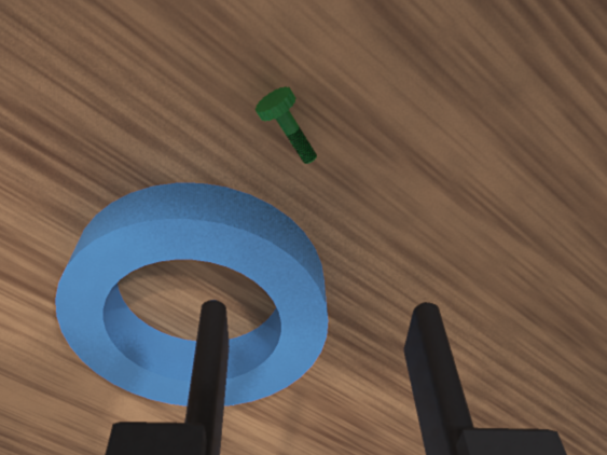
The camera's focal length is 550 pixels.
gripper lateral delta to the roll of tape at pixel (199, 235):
left: 3.8 cm
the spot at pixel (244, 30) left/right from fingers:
left: 2.1 cm
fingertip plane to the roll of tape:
6.8 cm
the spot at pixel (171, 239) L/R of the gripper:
left
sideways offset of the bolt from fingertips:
left: 0.5 cm
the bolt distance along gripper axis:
8.4 cm
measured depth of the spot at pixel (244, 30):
18.3 cm
